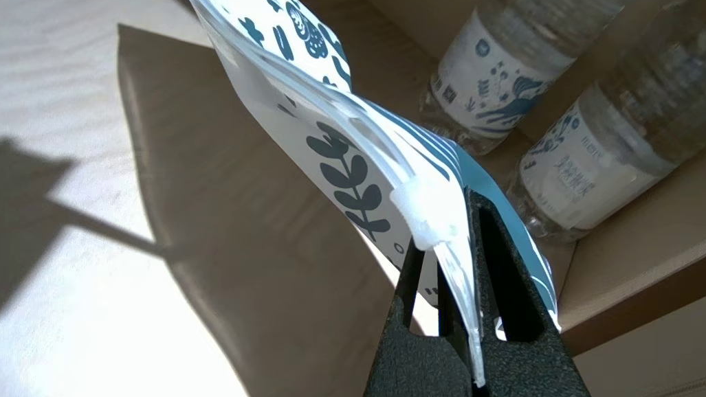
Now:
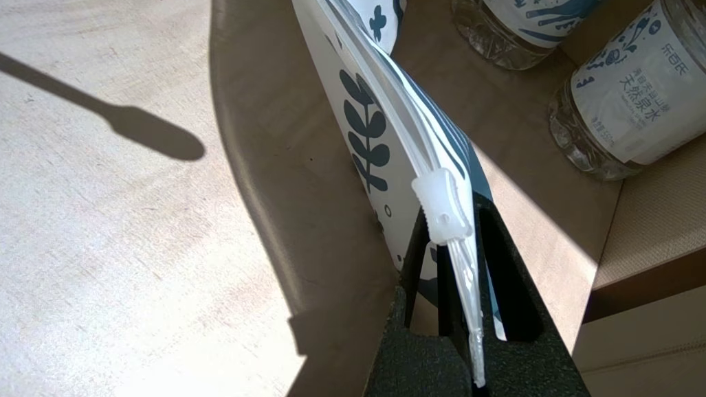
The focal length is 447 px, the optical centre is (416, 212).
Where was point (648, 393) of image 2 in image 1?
out of view
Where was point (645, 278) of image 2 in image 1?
[585, 327]
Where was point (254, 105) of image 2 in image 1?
[260, 210]
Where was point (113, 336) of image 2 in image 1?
[162, 393]
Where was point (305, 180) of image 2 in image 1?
[300, 266]
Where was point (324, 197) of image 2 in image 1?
[315, 278]
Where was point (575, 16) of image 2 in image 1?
[517, 114]
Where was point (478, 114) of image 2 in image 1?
hidden
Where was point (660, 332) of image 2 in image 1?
[652, 374]
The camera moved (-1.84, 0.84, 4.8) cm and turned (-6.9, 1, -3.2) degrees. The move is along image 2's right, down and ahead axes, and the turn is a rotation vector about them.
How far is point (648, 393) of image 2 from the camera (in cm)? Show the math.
Match in image 1: out of view, so can't triangulate
Depth by eye ≈ 63.7 cm
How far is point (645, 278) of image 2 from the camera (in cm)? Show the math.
Match in image 1: (585, 327)
Lens distortion: small
Corrected for the turn = (585, 327) rotated by (6.9, -1, 3.2) degrees = (567, 279)
Shift in x = 567 - 645 = -78 px
Pixels from centre = 567 - 416 = 151 px
Depth = (focal length · move right - pixels from centre · move ahead) / shift = (447 · (-1.84) - 151 · 4.8) / (-78) = (-822.48 - 724.8) / (-78) = -1547.28 / (-78) = 19.8 cm
